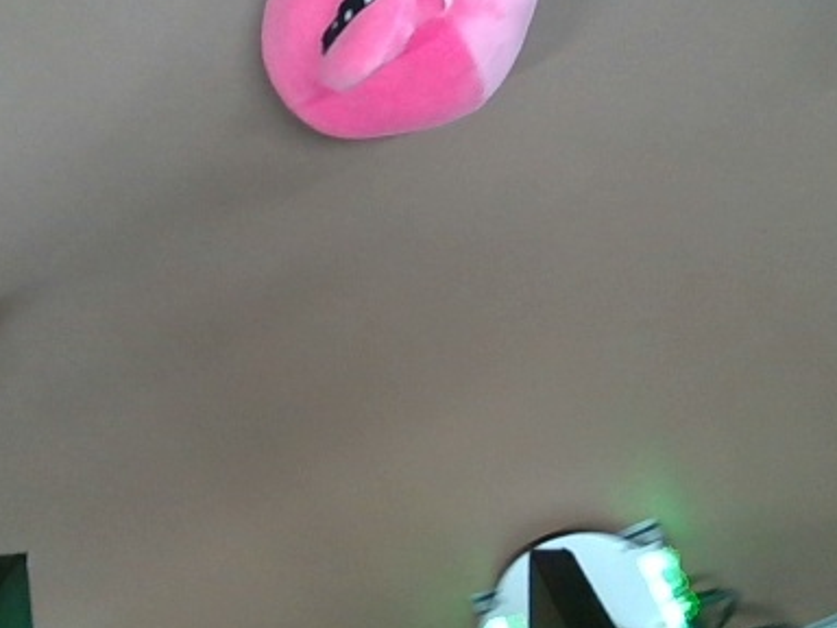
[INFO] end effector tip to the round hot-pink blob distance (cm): 31
